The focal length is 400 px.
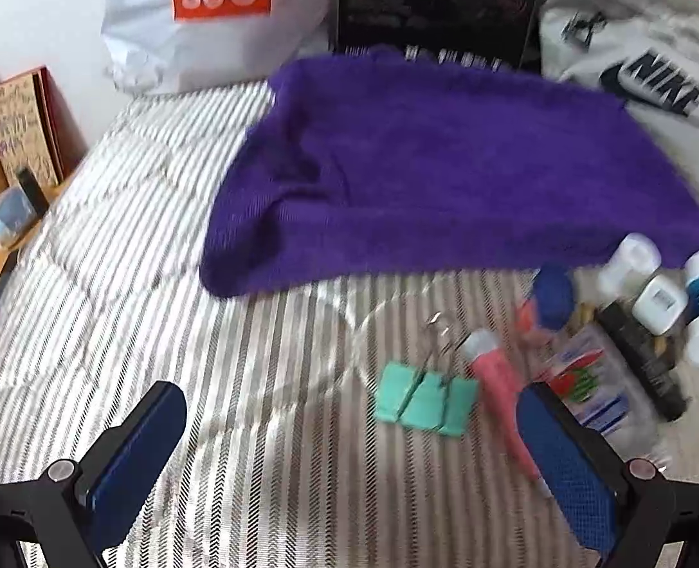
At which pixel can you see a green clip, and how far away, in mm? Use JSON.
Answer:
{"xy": [426, 399], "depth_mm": 162}

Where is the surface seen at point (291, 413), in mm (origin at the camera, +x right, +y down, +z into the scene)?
(-26, 58, 170)

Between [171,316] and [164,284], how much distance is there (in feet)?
0.077

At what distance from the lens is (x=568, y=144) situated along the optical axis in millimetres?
303

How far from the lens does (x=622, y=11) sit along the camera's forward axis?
0.893 feet

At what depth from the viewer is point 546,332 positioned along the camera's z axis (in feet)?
0.573

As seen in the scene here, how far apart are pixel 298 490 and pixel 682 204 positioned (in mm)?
342

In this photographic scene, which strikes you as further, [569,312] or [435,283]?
[435,283]

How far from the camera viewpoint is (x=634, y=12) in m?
0.264

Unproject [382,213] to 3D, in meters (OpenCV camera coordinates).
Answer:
(0.017, -0.035, 0.193)

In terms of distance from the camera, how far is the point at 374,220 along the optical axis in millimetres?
193

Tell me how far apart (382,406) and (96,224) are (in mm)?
229

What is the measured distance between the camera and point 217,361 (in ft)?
0.602

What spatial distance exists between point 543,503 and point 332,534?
9.3 centimetres

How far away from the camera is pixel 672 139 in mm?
286

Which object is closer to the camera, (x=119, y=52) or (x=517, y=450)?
(x=517, y=450)

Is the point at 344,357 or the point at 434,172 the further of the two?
the point at 434,172

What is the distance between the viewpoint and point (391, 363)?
0.185 meters
